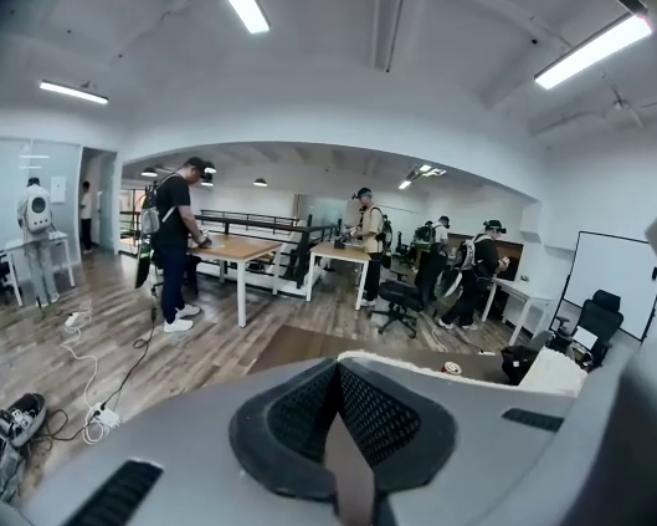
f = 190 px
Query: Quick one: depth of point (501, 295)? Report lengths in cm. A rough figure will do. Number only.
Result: 267
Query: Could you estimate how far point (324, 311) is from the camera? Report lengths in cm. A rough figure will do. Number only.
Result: 233
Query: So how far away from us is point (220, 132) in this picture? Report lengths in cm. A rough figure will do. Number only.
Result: 225
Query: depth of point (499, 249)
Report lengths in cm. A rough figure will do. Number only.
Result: 293
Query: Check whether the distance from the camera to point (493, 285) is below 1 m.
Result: no
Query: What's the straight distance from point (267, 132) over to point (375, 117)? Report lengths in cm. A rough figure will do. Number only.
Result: 145
